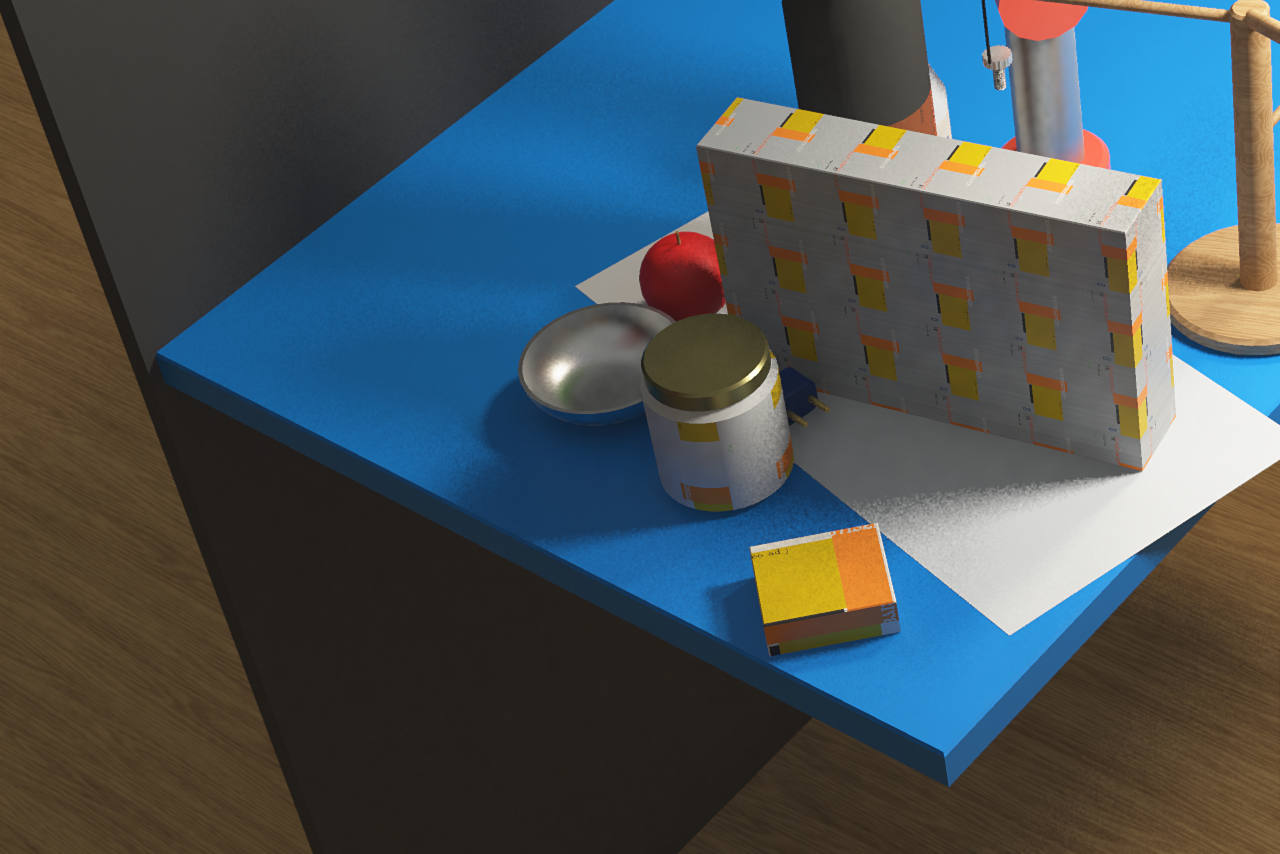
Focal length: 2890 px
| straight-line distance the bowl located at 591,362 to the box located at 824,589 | 0.3 meters |
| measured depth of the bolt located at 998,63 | 1.9 meters |
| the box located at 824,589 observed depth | 1.7 meters |
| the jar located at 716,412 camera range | 1.8 meters |
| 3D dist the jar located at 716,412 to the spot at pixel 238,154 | 0.5 meters |
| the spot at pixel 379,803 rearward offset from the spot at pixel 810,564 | 0.7 meters |
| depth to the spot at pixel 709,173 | 1.8 meters |
